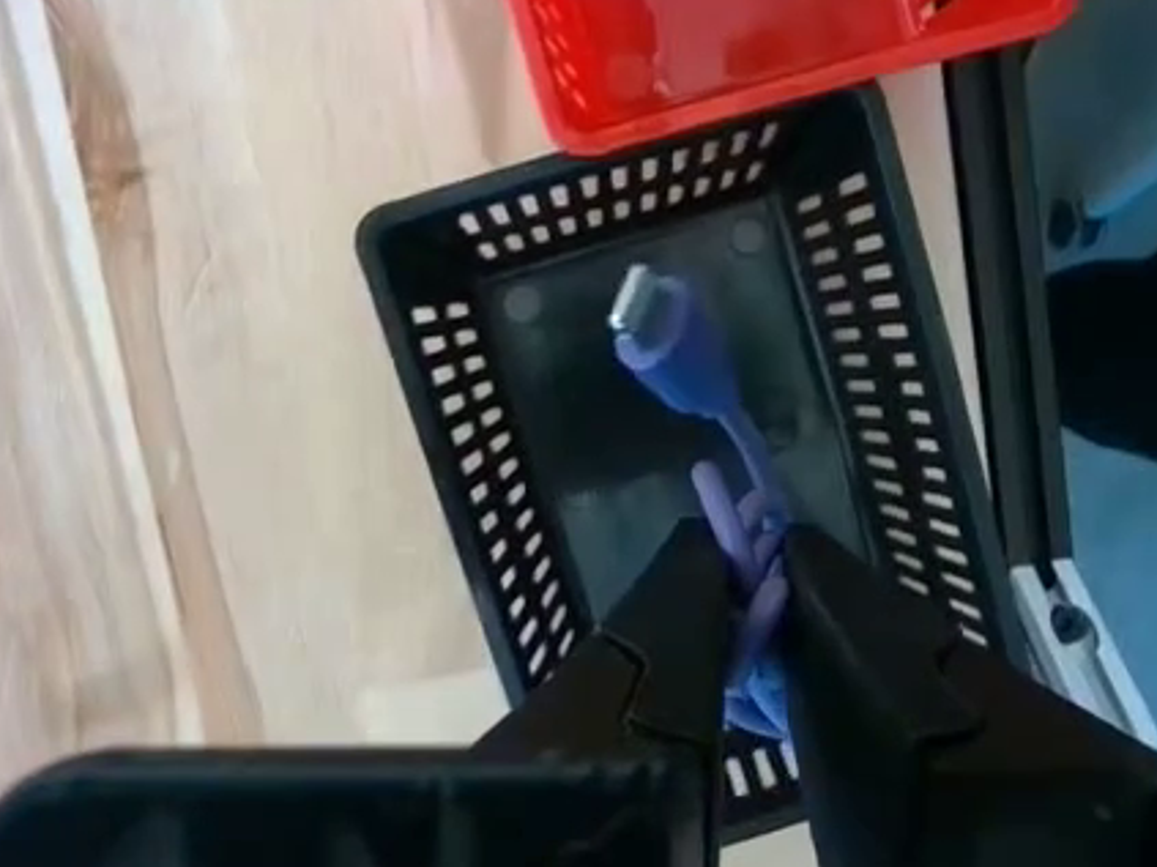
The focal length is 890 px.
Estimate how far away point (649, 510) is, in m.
0.25
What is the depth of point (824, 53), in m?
0.23
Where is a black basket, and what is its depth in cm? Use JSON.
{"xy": [761, 206], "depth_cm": 24.0}
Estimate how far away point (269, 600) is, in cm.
24.3
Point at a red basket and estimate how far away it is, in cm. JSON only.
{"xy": [696, 20], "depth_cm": 23.3}
